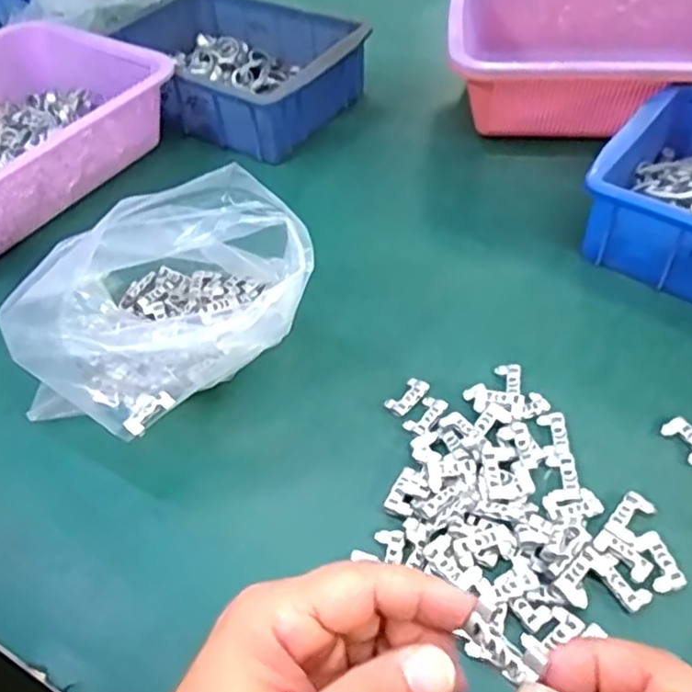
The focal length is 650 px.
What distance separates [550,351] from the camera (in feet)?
1.476

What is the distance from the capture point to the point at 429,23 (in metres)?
0.759

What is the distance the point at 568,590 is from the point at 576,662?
0.148 m

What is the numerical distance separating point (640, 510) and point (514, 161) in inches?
13.97

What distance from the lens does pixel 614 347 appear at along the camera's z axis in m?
0.452

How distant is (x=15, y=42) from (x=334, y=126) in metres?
0.330

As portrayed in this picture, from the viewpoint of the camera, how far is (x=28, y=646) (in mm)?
335

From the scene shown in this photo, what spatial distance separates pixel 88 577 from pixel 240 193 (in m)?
0.234

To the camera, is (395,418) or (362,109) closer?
(395,418)

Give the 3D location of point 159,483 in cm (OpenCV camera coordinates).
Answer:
(-11.4, 8.4, 40.0)

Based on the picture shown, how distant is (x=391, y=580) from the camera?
0.714 ft

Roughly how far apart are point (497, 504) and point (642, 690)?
180 millimetres

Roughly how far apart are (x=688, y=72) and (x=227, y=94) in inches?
15.38

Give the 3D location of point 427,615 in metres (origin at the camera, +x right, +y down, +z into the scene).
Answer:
(0.027, 0.089, 0.218)

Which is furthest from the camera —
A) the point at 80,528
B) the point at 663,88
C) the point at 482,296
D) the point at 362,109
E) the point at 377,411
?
the point at 362,109

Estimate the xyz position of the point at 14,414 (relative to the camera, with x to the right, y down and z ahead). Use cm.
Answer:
(-22.0, 4.5, 43.4)

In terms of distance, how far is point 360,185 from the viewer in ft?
1.910

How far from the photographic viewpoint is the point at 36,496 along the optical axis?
39.7cm

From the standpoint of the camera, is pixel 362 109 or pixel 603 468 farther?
pixel 362 109

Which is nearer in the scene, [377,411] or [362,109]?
[377,411]

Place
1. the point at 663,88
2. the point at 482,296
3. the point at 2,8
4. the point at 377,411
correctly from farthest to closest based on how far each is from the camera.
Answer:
the point at 2,8, the point at 663,88, the point at 482,296, the point at 377,411

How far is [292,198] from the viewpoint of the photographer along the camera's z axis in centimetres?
55.6

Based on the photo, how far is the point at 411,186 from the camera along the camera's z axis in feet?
1.898
